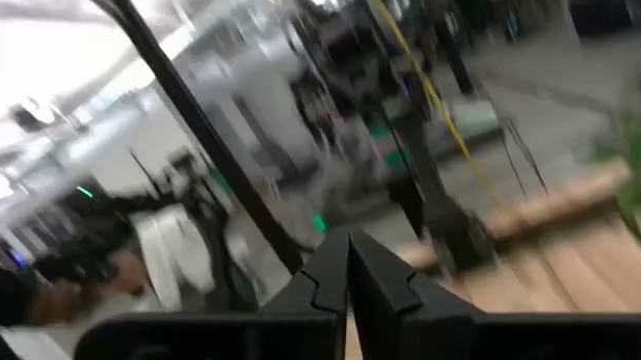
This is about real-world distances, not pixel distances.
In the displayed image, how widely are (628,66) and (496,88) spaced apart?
1463 millimetres

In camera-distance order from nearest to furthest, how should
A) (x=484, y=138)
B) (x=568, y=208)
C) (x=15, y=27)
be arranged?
1. (x=568, y=208)
2. (x=484, y=138)
3. (x=15, y=27)

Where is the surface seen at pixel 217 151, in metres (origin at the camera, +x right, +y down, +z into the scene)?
(-0.230, -0.063, 0.755)

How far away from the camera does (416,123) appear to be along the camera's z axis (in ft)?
2.532

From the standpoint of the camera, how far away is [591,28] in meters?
3.868

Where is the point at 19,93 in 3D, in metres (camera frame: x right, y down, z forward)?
(-3.356, -0.961, 3.715)

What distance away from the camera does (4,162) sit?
3766 mm

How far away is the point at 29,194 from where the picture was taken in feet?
12.507

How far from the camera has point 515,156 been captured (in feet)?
9.363

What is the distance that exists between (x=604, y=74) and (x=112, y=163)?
5.542 metres

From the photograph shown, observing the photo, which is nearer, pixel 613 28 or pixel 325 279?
pixel 325 279

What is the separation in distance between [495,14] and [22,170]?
6419mm

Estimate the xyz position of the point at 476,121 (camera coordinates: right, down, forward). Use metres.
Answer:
(0.487, -0.182, 1.056)

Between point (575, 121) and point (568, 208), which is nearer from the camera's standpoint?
point (568, 208)

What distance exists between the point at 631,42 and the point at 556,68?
683 mm

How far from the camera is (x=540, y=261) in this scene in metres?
0.657

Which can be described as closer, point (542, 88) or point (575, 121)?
point (575, 121)

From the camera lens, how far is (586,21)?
3865mm

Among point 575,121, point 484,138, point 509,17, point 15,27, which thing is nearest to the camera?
point 484,138

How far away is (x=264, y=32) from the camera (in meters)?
4.143

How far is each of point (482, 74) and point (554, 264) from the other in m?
4.819

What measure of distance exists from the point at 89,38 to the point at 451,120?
4.380 metres

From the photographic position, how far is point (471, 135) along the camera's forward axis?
1.059 metres
